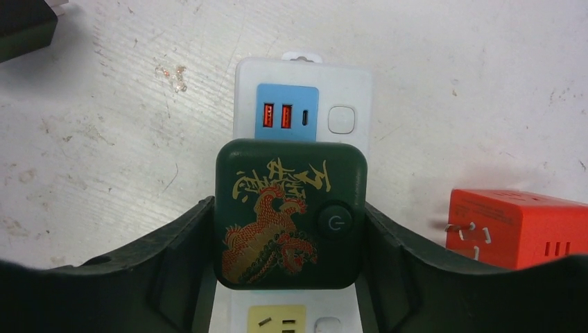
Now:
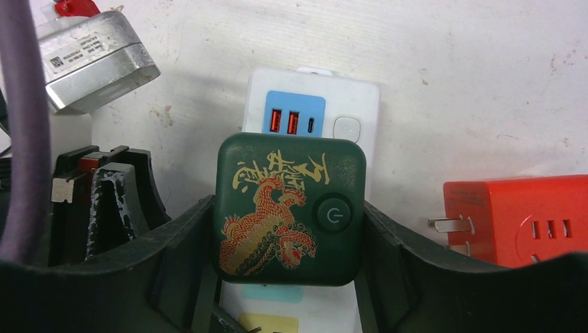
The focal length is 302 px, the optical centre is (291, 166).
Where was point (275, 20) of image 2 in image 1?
out of view
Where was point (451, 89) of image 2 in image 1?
[474, 104]
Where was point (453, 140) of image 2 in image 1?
[466, 151]
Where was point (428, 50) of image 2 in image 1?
[462, 62]
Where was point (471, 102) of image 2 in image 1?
[487, 119]
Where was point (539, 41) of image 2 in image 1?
[547, 74]
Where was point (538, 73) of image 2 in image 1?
[540, 103]
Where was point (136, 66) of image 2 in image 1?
moved
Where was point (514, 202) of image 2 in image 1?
[538, 225]
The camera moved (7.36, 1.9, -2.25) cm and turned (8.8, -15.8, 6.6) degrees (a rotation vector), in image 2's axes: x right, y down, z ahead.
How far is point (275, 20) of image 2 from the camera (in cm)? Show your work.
In image 1: out of view, so can't triangulate
Depth by eye ≈ 21.7 cm
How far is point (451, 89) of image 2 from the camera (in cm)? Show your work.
In image 1: (474, 104)
Lens distortion: small
With the camera's turn undone = (474, 104) rotated by (-8.8, 15.8, -6.6) degrees = (598, 112)
Parallax in x = 598 - 451 = 147 px
Pixels from centre = 598 - 291 = 307 px
Depth = (focal length · move right - pixels from centre · move ahead) / parallax = (302 · 7.36 - 307 · (-2.25)) / 147 = (2222.72 - (-690.75)) / 147 = 2913.47 / 147 = 19.8 cm
